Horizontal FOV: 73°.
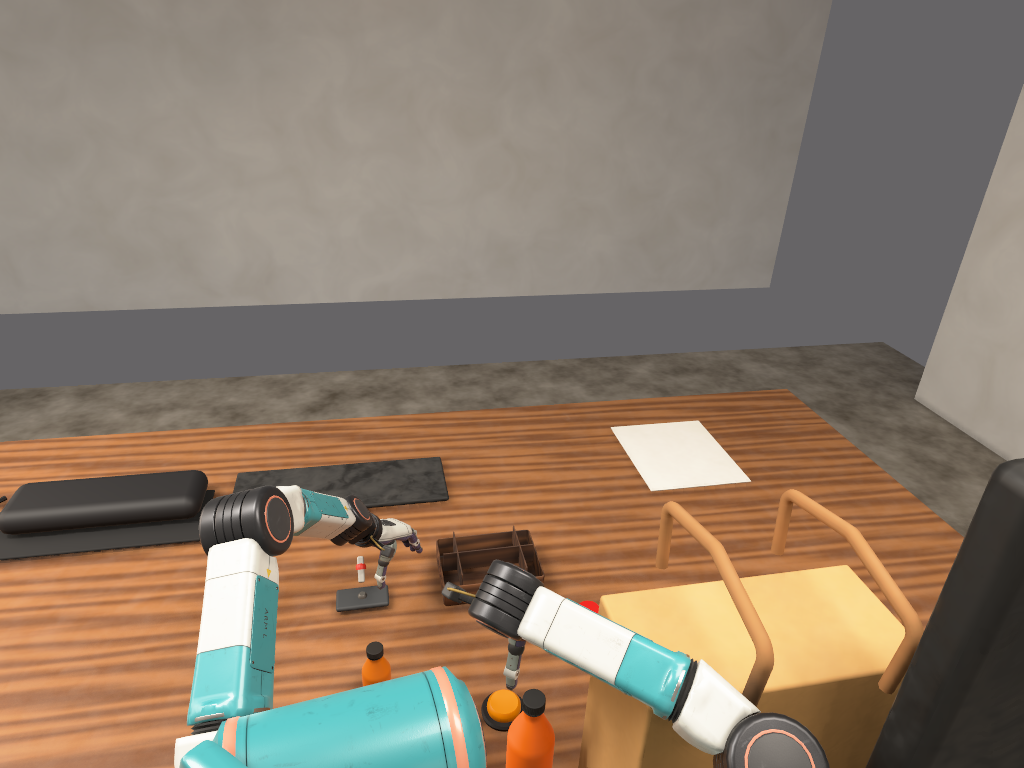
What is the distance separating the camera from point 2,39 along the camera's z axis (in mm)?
4026

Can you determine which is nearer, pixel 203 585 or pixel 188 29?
pixel 203 585

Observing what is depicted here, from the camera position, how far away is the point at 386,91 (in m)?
4.57

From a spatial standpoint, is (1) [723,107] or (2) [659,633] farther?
(1) [723,107]

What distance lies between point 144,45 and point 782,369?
4430mm

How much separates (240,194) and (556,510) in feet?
12.63

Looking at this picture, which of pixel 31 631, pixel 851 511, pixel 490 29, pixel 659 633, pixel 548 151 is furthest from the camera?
pixel 548 151

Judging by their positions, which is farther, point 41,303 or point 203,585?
point 41,303

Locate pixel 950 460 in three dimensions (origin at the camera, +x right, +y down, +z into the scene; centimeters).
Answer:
(223.4, 39.0, 350.3)

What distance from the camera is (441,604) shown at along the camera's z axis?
147.6 cm

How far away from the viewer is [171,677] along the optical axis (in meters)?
1.29

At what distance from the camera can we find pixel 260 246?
485.5 centimetres

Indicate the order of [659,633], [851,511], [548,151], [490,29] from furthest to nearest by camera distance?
[548,151] → [490,29] → [851,511] → [659,633]

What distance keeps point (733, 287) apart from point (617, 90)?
6.311 feet

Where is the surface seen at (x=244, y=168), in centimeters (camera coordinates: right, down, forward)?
(-179.1, -144.3, 460.4)

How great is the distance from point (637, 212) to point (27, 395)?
4167mm

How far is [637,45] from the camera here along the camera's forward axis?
475.5 cm

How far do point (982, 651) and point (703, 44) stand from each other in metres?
5.09

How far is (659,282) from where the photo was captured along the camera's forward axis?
562.5 centimetres

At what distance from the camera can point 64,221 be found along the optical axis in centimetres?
453.0

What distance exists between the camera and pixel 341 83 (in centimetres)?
449.0

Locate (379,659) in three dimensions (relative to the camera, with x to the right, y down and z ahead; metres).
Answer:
(-0.235, 0.489, 1.220)

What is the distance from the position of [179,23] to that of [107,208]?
1276mm
